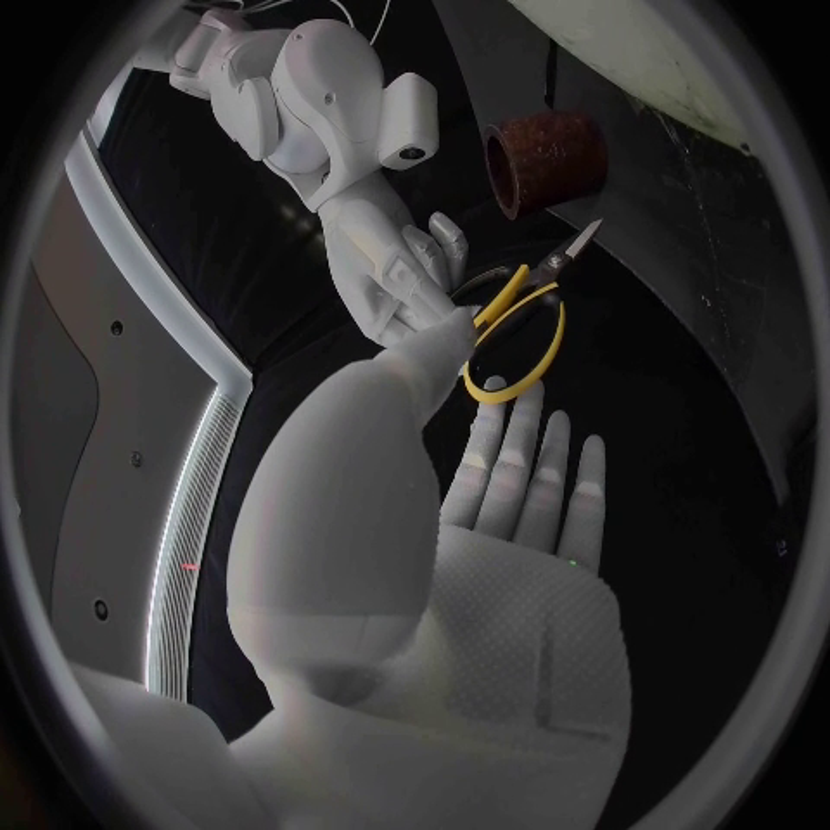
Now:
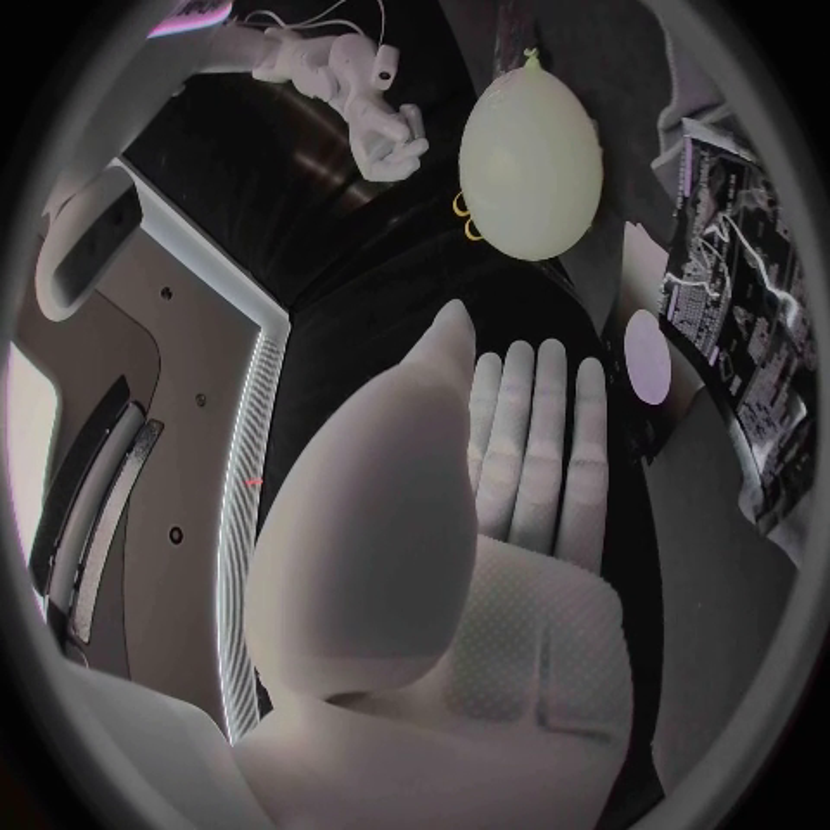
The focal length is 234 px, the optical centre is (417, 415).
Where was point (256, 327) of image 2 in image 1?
[212, 383]
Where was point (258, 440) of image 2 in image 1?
[200, 516]
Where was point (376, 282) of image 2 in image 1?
[341, 343]
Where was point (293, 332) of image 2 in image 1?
[254, 394]
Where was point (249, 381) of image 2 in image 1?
[197, 443]
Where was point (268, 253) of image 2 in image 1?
[232, 300]
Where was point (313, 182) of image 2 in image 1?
[282, 223]
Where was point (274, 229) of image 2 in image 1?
[237, 272]
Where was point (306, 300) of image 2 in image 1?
[273, 356]
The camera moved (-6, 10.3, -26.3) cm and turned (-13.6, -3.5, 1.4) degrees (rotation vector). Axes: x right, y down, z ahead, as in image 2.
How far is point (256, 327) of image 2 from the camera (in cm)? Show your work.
Match in image 1: (212, 383)
Lens distortion: too large to triangulate
Estimated depth ≈ 137.6 cm
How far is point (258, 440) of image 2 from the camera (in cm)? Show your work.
Match in image 1: (200, 516)
Lens distortion: too large to triangulate
Estimated depth ≈ 125.5 cm
